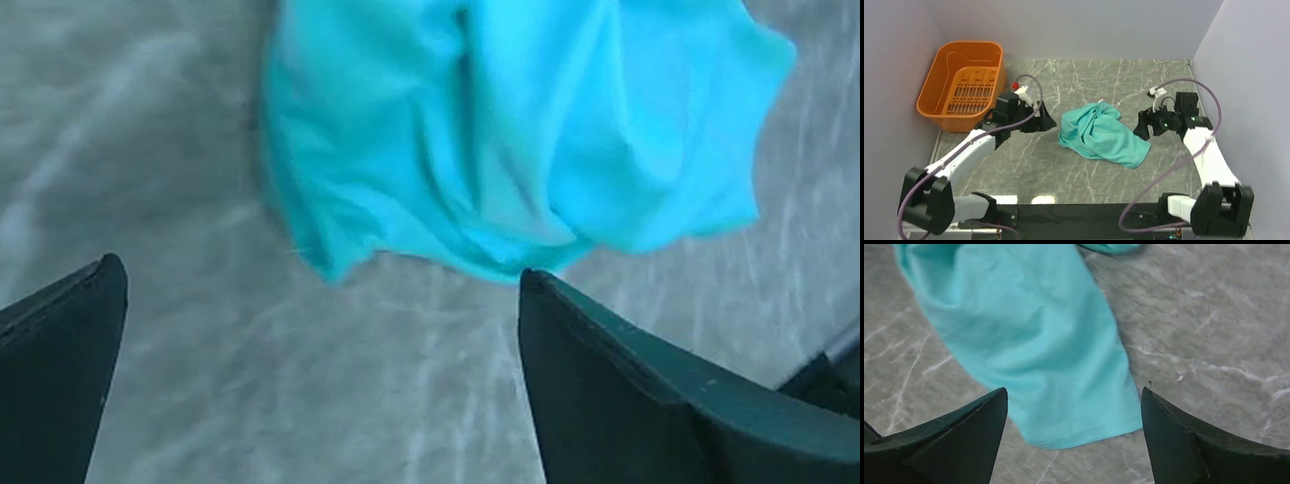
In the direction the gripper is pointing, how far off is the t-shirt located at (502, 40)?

about 12.7 centimeters

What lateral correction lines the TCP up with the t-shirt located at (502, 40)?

right by 5.9 centimeters

